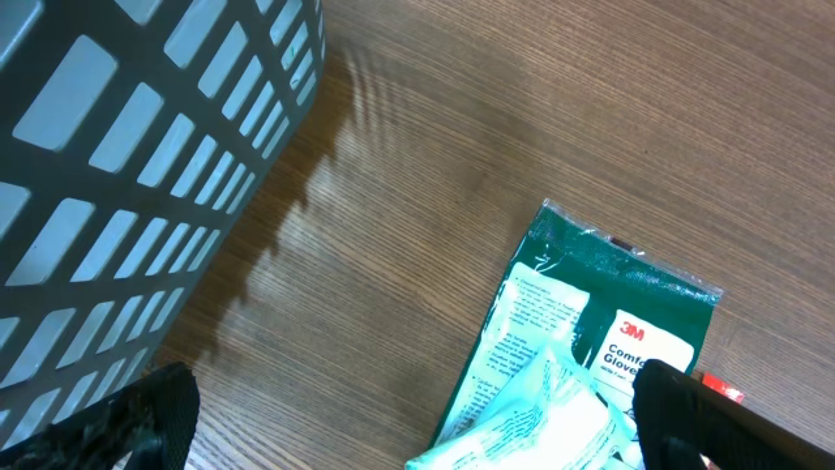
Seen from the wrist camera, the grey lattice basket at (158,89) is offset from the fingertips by 7.4 cm left.
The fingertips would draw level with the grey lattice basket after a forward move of 5.5 cm.
